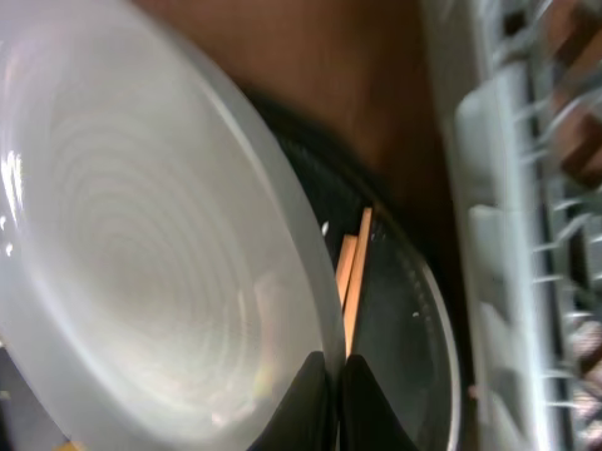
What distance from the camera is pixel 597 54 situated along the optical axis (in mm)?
173

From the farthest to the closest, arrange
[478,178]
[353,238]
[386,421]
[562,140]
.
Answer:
1. [353,238]
2. [562,140]
3. [478,178]
4. [386,421]

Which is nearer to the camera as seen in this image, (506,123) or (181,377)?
(506,123)

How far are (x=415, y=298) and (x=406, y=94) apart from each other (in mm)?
110

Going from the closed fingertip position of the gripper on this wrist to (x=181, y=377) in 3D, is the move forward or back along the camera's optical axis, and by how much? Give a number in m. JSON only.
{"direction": "forward", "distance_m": 0.044}

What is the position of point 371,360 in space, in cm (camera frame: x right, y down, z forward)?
(4.1, 7.8, 23.2)

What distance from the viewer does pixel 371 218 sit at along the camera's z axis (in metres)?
0.218

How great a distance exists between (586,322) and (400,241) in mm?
99

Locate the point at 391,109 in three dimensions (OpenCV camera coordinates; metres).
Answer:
(0.049, -0.062, 0.215)

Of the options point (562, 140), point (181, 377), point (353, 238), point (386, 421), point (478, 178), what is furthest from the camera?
point (353, 238)

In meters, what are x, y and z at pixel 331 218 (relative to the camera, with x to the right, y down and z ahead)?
(0.017, -0.004, 0.225)

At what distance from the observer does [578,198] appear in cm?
18.1

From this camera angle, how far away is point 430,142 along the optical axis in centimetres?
21.2

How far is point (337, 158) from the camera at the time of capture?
215 millimetres

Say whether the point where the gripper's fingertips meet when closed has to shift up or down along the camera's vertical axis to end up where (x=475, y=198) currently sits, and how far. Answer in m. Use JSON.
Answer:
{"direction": "up", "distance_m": 0.046}

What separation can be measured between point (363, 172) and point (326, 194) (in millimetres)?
23

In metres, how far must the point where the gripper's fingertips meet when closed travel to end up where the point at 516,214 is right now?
0.071

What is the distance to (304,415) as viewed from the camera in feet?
0.214

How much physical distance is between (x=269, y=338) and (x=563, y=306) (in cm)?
15.9

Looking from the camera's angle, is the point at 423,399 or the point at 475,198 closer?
the point at 475,198

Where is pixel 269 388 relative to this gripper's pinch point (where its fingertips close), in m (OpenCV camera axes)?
(-0.016, 0.014, 0.027)

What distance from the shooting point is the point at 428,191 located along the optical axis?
0.706 feet

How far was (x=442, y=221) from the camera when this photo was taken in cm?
21.5

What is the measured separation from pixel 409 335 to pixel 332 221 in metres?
0.077

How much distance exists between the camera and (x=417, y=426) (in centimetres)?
23.1

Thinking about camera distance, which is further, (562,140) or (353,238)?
(353,238)

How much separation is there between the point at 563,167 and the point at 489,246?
58 mm
